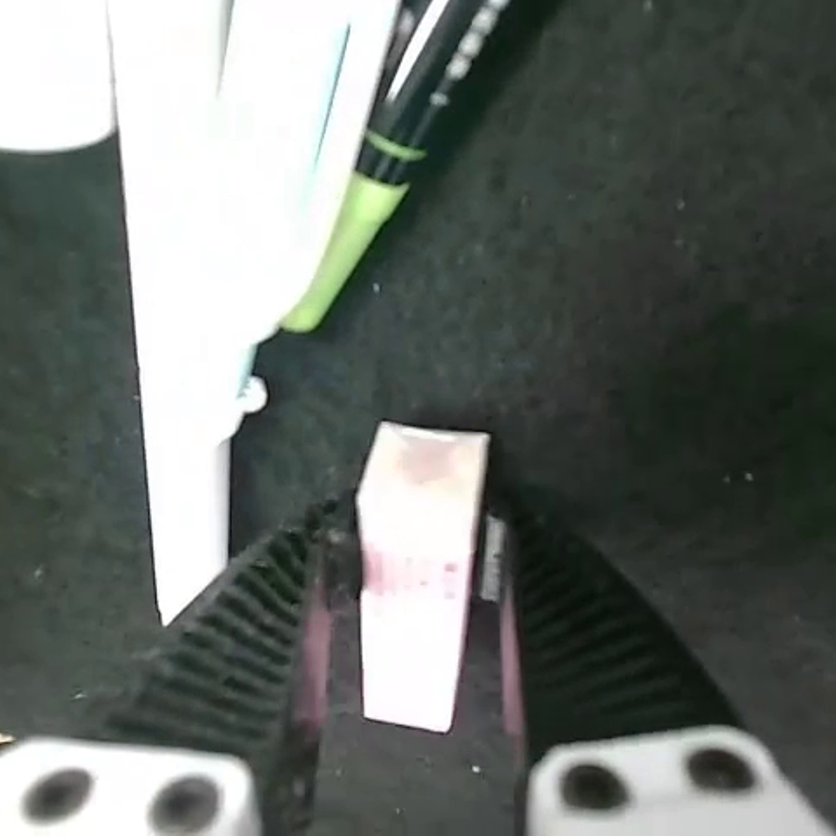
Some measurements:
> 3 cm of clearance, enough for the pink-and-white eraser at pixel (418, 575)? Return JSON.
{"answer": true}
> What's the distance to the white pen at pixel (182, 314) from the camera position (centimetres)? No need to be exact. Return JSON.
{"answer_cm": 11}
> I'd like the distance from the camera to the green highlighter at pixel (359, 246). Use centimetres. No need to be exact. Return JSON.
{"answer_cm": 10}
